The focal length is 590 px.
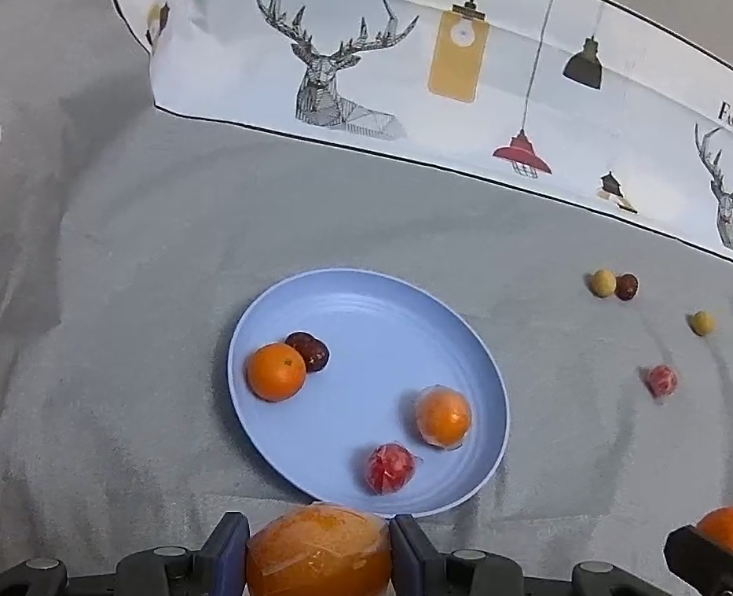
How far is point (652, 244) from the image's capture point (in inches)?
26.44

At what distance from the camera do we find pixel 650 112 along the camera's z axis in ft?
2.35

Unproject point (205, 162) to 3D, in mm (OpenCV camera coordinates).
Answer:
(-146, -128, 518)

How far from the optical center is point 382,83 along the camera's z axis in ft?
2.17

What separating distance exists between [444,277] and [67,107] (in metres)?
0.34

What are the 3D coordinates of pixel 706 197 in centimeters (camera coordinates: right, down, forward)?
(51.0, -16.7, 76.6)

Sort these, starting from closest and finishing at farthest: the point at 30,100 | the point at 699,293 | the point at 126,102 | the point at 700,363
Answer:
the point at 30,100 → the point at 126,102 → the point at 700,363 → the point at 699,293

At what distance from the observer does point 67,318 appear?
14.63 inches

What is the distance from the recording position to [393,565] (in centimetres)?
12.4

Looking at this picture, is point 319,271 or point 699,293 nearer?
point 319,271

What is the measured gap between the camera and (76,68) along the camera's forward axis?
14.64 inches

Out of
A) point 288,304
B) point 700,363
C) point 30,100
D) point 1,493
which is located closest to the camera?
point 1,493

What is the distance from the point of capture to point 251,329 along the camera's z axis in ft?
1.30

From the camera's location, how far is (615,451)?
43.7 cm

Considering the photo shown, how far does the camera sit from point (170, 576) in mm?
92

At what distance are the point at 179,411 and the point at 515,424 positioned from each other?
0.806ft

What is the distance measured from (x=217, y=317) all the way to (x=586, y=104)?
56.5 cm

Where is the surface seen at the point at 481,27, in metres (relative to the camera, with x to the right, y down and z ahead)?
(0.145, -0.336, 0.659)

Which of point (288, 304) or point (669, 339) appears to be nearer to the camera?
point (288, 304)

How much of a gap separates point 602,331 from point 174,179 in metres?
0.42

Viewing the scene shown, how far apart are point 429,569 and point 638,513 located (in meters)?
0.38

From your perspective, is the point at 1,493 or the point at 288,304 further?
the point at 288,304

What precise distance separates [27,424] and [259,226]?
0.25 meters
